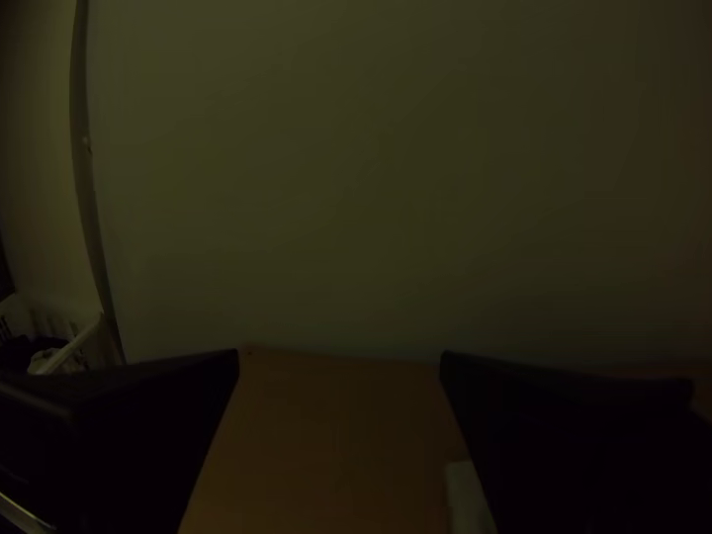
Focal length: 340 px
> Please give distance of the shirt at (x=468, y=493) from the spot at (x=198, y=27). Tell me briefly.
approx 31.2 inches
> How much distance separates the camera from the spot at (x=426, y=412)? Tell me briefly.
Estimated at 19.6 inches.
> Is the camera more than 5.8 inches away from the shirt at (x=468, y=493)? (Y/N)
Y
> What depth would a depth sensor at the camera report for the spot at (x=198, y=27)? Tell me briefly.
Depth: 16.3 inches.
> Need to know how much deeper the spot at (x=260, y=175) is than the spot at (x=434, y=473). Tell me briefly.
Approximately 5.0 inches.
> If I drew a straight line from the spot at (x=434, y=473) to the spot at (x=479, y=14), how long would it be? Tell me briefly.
roughly 25.8 inches
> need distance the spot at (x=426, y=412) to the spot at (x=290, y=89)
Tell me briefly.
21.2 inches or so.
